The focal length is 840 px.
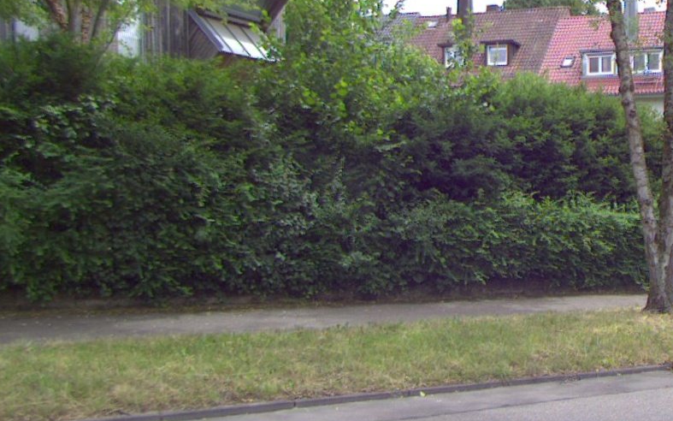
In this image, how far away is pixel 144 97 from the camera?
11799mm

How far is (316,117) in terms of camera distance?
1227 centimetres

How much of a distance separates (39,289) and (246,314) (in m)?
2.39

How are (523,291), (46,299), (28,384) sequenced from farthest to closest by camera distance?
(523,291), (46,299), (28,384)

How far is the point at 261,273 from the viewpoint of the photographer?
11934mm

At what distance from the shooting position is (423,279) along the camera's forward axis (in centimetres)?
1289

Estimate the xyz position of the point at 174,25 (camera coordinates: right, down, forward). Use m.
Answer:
(-3.36, -3.83, 19.38)

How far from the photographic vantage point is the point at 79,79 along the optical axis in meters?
11.5

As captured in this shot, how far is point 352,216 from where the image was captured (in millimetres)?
12398

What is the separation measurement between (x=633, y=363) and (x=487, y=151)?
5.86 metres

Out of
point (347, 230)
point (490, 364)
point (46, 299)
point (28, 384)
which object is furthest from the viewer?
point (347, 230)

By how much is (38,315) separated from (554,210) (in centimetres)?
754

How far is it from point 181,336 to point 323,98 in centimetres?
470

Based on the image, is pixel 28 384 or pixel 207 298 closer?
pixel 28 384

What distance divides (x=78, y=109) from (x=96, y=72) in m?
1.11

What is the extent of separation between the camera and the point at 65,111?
11.3 meters

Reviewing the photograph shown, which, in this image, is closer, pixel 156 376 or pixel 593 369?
pixel 156 376

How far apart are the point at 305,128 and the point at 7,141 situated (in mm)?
3766

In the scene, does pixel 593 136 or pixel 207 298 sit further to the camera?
pixel 593 136

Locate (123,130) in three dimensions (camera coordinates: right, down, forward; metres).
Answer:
(-2.51, -0.93, 11.05)

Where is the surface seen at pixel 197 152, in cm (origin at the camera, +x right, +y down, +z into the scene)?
(-172, -71, 1154)

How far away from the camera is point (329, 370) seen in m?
7.74

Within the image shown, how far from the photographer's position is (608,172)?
14182 mm
